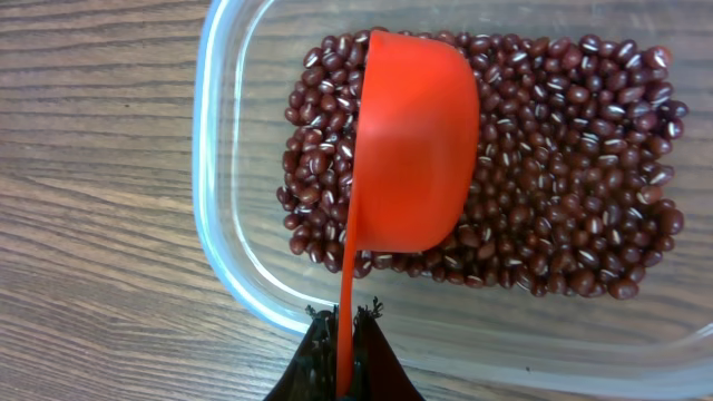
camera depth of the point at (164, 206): 18.9cm.
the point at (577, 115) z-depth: 12.9cm.
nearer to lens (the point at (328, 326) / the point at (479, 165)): The point at (328, 326).
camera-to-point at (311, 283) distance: 17.8cm.
